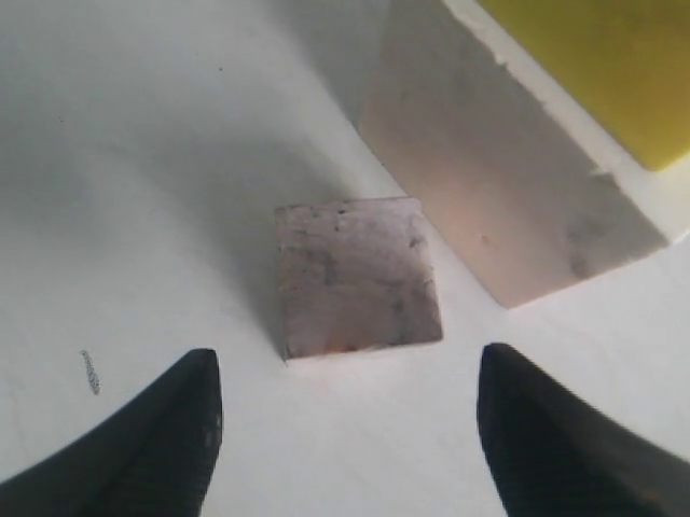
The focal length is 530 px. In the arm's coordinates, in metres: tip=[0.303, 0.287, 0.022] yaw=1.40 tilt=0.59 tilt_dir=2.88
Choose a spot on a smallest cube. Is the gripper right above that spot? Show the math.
Smallest cube: pixel (358, 290)
Spot straight below the gripper: (335, 379)
Error right in the image ~ 0.003 m
Error up in the image ~ 0.023 m
Image right, in the arm's axes = (cos(yaw), sin(yaw)) = (cos(1.40), sin(1.40)) = (0.170, 0.985)
Image up, in the arm's axes = (-sin(yaw), cos(yaw)) = (-0.985, 0.170)
Move = error right * image right + error up * image up = 0.003 * (0.170, 0.985) + 0.023 * (-0.985, 0.170) = (-0.022, 0.007) m
Goal = tip + move = (0.303, 0.287) + (-0.022, 0.007) = (0.281, 0.294) m
Distance to move = sqrt((-0.022)**2 + 0.007**2) = 0.023 m
Lined up (within 0.02 m)? 0.023 >= 0.02, so no
